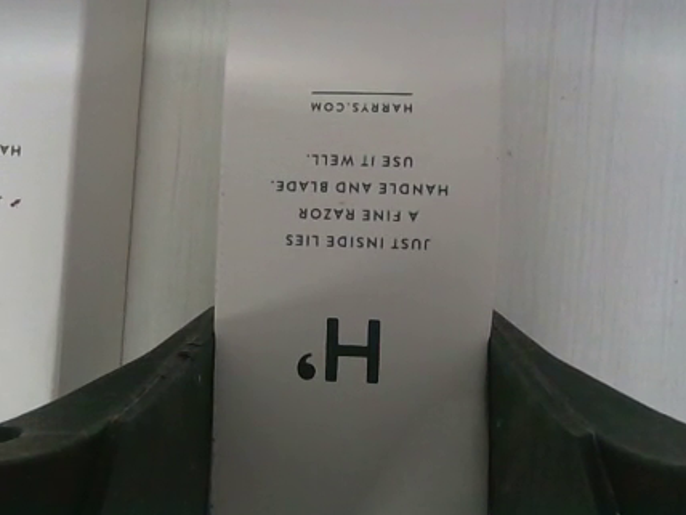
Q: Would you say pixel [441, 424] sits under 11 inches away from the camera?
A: Yes
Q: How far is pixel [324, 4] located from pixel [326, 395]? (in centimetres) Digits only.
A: 7.3
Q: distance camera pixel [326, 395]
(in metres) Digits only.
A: 0.117
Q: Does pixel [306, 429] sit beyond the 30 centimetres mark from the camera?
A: No
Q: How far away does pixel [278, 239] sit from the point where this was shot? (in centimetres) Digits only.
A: 11.8
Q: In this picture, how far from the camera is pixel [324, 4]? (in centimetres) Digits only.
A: 11.7
